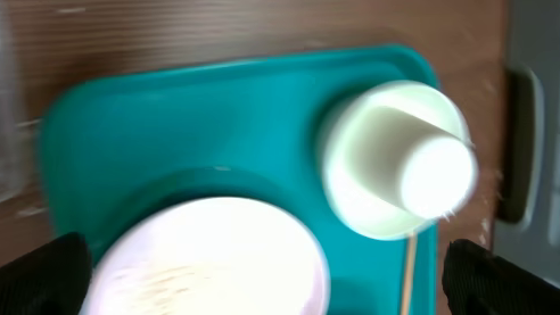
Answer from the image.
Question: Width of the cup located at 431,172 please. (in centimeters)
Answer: It measures about 9.9 centimeters.

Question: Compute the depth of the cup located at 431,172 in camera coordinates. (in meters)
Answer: Roughly 0.233 meters.

